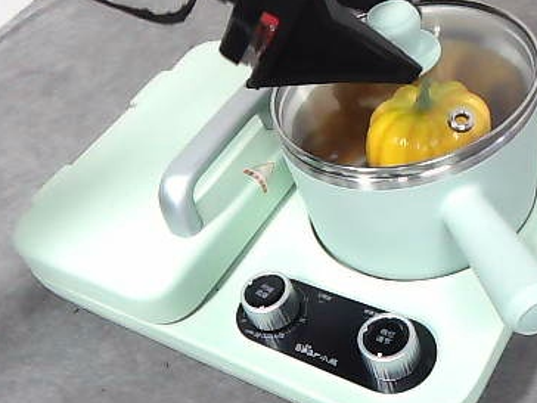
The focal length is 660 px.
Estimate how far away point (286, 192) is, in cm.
47.8
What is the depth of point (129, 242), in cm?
44.2
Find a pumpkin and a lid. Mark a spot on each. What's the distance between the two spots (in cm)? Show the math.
Pumpkin: at (419, 124), depth ≈ 41.5 cm
Lid: at (492, 52), depth ≈ 39.0 cm
Gap across the image ≈ 5.3 cm
Depth gap = 41.5 − 39.0 = 2.5 cm
Straight-line distance = √(gap across the image² + depth gap²) = √(5.3² + 2.5²) = 5.9 cm
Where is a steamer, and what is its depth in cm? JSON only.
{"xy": [419, 219], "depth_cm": 36.5}
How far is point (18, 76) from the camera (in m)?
0.817
